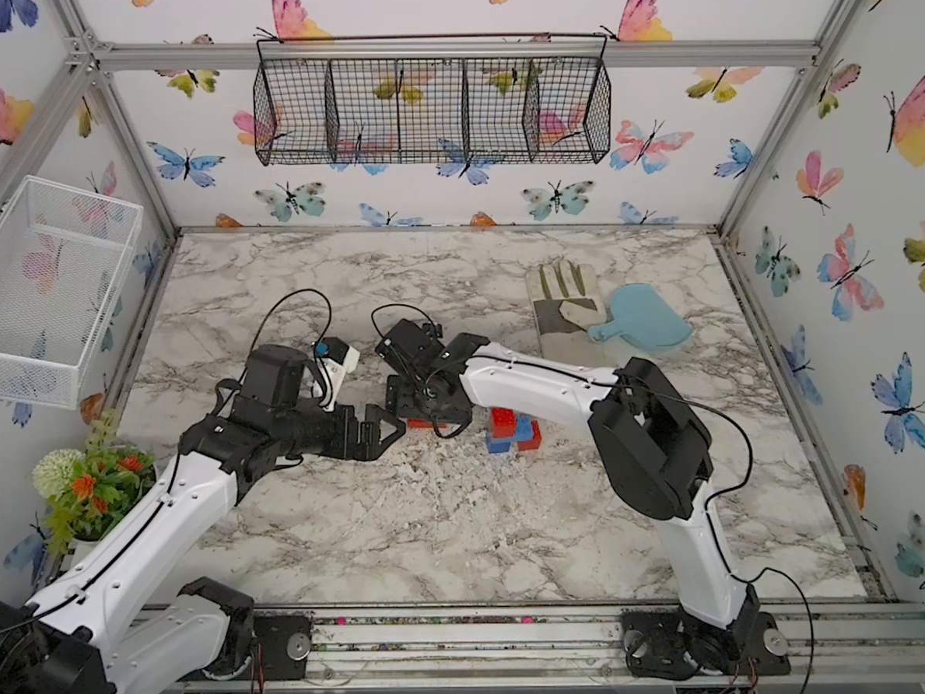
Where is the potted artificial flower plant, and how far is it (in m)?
(87, 491), 0.691 m
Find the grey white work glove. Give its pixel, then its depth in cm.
(576, 288), 112.3 cm
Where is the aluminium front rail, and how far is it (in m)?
(506, 643), 0.764 m
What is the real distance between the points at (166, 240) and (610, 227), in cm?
95.1
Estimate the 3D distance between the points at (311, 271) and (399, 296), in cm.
18.7
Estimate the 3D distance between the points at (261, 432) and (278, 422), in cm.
3.7
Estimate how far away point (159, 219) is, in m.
1.210
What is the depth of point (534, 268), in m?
1.170
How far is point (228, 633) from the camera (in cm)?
64.1
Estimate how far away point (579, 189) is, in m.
1.200
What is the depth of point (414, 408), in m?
0.848
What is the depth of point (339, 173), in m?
1.161
